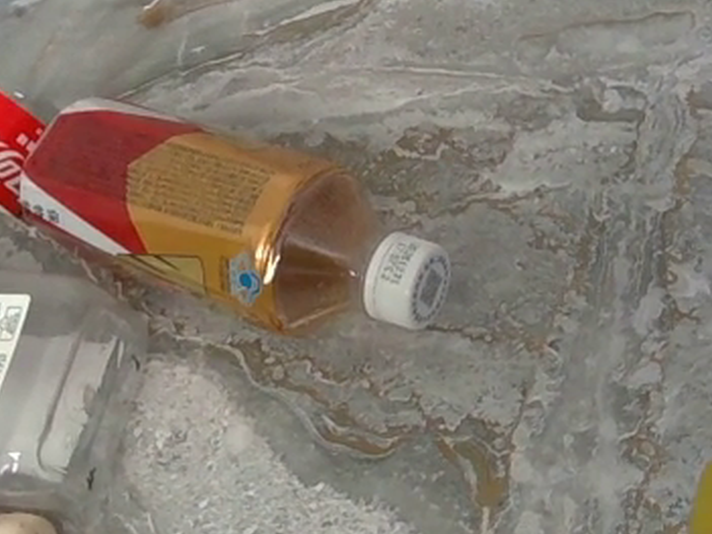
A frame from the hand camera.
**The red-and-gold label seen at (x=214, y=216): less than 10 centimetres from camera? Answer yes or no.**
No

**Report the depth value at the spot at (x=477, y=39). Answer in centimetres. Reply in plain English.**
The depth of the spot at (x=477, y=39) is 35.4 centimetres.

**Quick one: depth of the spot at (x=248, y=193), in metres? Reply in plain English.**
The range from the camera to the spot at (x=248, y=193) is 0.273 metres.

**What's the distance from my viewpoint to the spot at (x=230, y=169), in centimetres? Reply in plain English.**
The camera is separated from the spot at (x=230, y=169) by 28.2 centimetres.

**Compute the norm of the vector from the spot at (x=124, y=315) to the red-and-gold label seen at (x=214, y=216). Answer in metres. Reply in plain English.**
The spot at (x=124, y=315) and the red-and-gold label seen at (x=214, y=216) sit about 0.073 metres from each other.

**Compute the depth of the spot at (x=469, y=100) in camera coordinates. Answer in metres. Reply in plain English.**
Looking through the camera, the spot at (x=469, y=100) is about 0.339 metres away.

